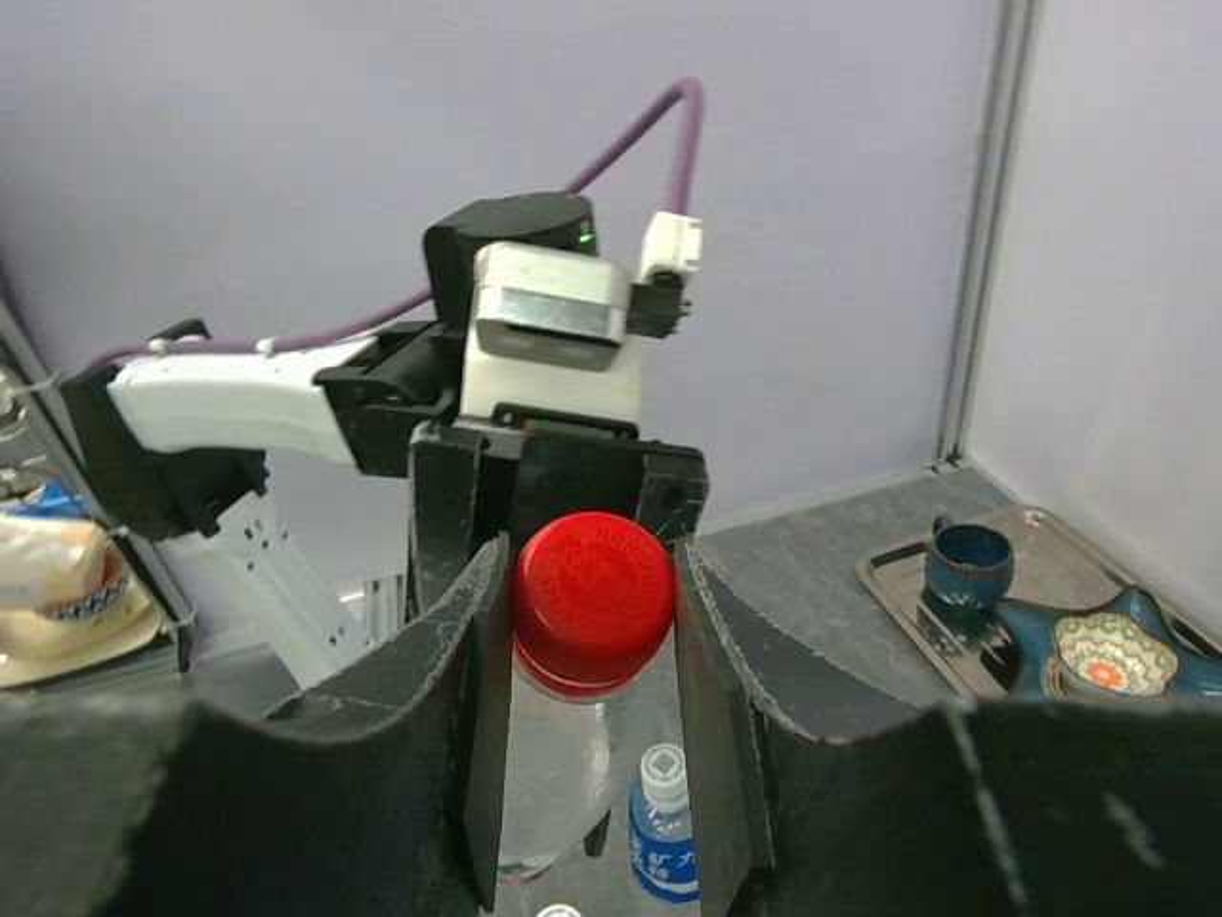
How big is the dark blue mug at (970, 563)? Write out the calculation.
Real size ~ 9.0 cm
Endpoints: (959, 606), (980, 526)
Apparent size = sqrt((980 - 959)**2 + (606 - 526)**2) = 83 px
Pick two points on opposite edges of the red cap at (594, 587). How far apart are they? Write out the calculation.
Real size ~ 3.4 cm
Endpoints: (594, 512), (594, 694)
Apparent size = 694 - 512 = 182 px
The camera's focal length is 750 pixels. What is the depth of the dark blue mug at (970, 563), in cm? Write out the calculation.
Distance = focal length * real size / apparent size = 750 * 9.0 / 83 = 81.3 cm
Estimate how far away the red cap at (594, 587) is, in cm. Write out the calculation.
Distance = focal length * real size / apparent size = 750 * 3.4 / 182 = 14.0 cm
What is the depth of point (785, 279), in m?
0.860
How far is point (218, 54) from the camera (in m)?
0.618
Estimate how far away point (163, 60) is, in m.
0.611
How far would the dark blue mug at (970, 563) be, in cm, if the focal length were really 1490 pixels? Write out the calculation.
Distance = focal length * real size / apparent size = 1490 * 9.0 / 83 = 161.6 cm
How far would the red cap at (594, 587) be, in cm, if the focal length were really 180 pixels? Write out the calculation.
Distance = focal length * real size / apparent size = 180 * 3.4 / 182 = 3.4 cm
